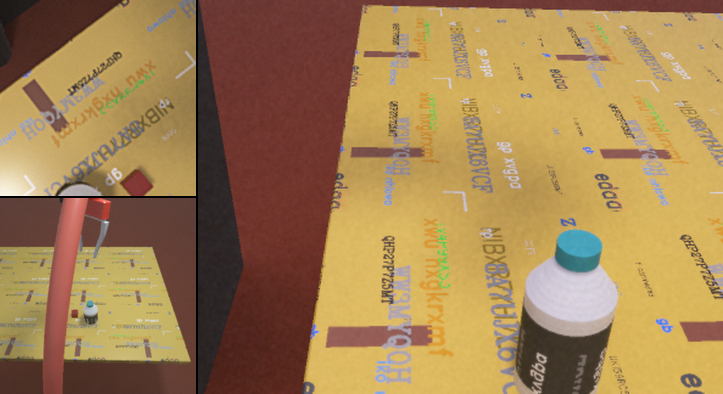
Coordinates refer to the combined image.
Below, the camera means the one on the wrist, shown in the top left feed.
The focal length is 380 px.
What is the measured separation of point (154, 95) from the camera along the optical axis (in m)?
0.575

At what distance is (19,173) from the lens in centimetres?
53.5

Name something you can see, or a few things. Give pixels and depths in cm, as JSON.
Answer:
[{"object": "cube", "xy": [136, 184], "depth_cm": 52.3}]

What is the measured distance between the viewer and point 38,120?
54.9 cm

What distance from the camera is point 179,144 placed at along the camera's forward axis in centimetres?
56.9
